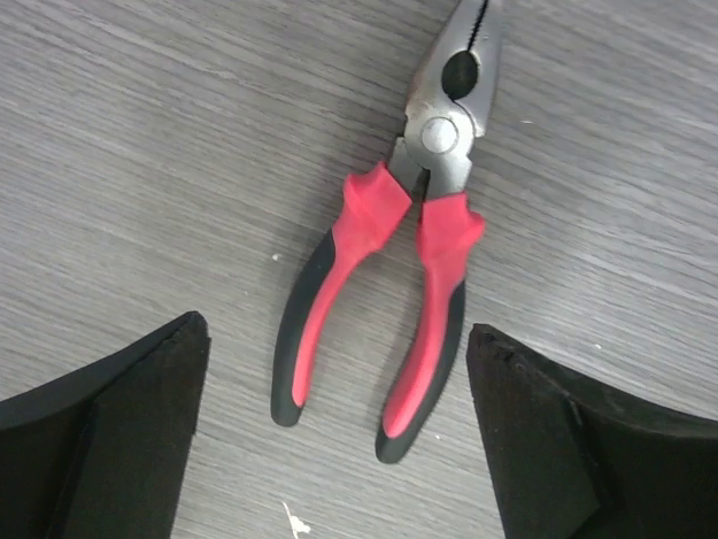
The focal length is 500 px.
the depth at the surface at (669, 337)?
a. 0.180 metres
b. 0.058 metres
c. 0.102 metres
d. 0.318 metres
a. 0.180 metres
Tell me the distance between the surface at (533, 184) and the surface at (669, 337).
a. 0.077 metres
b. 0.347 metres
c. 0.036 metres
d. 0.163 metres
a. 0.077 metres
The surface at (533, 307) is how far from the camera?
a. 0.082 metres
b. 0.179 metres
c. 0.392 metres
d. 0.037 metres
b. 0.179 metres
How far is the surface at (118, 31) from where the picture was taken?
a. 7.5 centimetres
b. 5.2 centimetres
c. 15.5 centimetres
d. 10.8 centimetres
c. 15.5 centimetres
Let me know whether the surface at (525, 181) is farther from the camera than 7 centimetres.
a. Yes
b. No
a. Yes
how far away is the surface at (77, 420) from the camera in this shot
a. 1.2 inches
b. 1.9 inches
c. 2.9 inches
c. 2.9 inches
